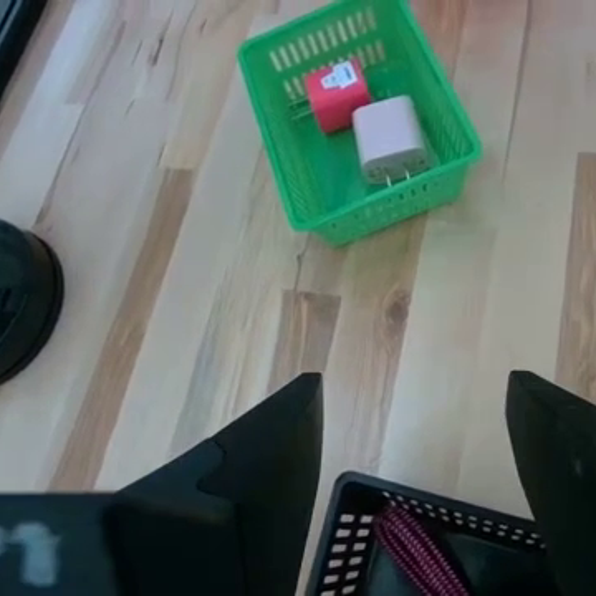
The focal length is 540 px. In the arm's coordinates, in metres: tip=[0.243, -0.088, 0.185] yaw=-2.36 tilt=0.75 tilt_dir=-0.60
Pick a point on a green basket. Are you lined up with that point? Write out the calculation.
Green basket: at (394, 72)
Where the gripper would land if lowered vertically: (455, 473)
Error right in the picture ≈ -0.027 m
Error up in the picture ≈ 0.276 m
Picture right, in the arm's axes = (cos(yaw), sin(yaw)) = (cos(-2.36), sin(-2.36)) = (-0.710, -0.704)
Picture up, in the arm's axes = (-sin(yaw), cos(yaw)) = (0.704, -0.710)
Move = error right × picture right + error up × picture up = -0.027 × (-0.710, -0.704) + 0.276 × (0.704, -0.710) = (0.213, -0.177) m
Target = tip + move = (0.243, -0.088) + (0.213, -0.177) = (0.456, -0.265) m
Length of the move = √(0.213² + (-0.177)²) = 0.277 m
Lined up (within 0.02 m)? 0.277 ≥ 0.02, so no
